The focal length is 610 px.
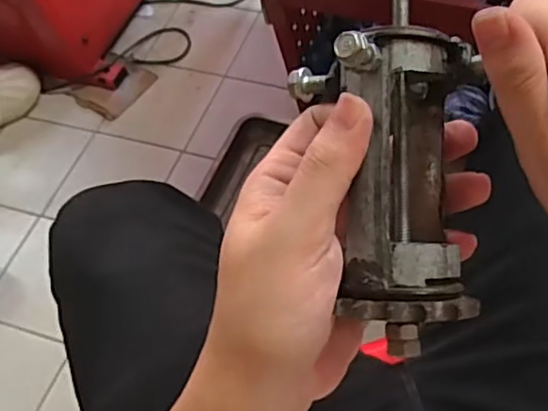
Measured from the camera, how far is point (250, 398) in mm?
227

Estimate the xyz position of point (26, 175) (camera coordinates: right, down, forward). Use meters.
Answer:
(-0.455, -0.060, 1.265)

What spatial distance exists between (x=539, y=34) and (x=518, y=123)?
0.106 ft

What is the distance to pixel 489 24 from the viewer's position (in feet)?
0.651

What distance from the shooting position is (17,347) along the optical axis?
43.10 inches

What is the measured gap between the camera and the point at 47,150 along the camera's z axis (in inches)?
50.59

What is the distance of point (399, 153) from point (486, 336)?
0.894 ft

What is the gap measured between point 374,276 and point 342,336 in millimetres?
42

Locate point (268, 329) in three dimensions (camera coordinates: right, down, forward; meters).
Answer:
(-0.001, 0.042, 0.216)

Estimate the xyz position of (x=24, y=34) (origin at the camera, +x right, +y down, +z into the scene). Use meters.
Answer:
(-0.476, -0.339, 1.291)

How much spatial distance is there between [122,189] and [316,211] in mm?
402

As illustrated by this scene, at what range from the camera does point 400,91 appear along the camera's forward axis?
0.790 feet

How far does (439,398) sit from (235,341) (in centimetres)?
25.0

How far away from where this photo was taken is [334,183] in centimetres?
21.7

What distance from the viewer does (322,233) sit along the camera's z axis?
21.9 cm

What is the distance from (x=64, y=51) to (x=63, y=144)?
0.197m

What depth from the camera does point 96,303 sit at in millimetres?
530

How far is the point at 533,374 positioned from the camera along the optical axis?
40.1 cm
